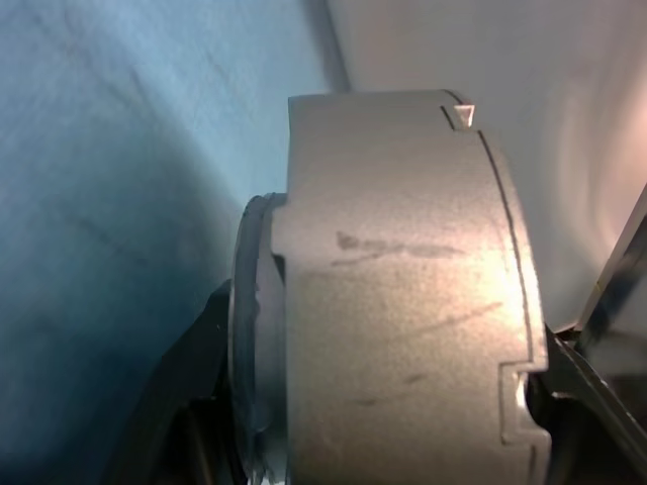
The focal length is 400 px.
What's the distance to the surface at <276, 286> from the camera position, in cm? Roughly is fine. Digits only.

7

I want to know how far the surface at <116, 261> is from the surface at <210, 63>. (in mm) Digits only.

102

